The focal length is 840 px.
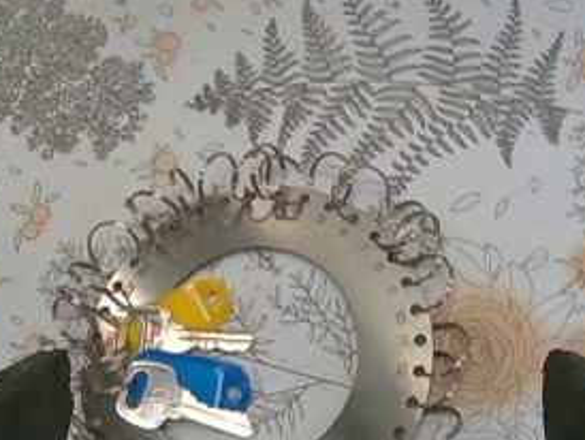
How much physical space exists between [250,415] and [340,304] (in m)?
0.054

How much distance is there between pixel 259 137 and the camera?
35.5 cm

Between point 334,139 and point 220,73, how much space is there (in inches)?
2.50

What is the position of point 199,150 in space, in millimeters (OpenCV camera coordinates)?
(-39, -29, 361)

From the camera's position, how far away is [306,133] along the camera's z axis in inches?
13.77

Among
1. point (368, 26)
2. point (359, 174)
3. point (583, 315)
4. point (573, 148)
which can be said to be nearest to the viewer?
point (583, 315)

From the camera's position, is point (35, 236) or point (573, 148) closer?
point (573, 148)

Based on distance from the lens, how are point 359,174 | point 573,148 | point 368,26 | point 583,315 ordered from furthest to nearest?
1. point 368,26
2. point 359,174
3. point 573,148
4. point 583,315

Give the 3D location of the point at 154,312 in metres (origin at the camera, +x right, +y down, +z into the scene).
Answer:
(-0.054, 0.037, 0.333)

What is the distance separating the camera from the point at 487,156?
0.325 meters

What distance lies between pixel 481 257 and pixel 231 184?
0.105 metres

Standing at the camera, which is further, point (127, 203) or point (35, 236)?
point (35, 236)

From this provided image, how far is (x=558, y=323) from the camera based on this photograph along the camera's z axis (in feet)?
0.966

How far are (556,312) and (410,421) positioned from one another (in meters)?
0.065

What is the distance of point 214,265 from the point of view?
340mm

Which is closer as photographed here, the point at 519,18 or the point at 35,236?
the point at 519,18

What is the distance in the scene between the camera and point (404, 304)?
307mm

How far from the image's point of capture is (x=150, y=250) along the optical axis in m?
0.347

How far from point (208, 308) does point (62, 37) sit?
0.161m

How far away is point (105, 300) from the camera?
343 millimetres

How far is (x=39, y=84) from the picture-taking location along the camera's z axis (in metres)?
0.397

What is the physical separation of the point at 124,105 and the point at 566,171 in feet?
0.631

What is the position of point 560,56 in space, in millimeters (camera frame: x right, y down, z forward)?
(106, -64, 331)
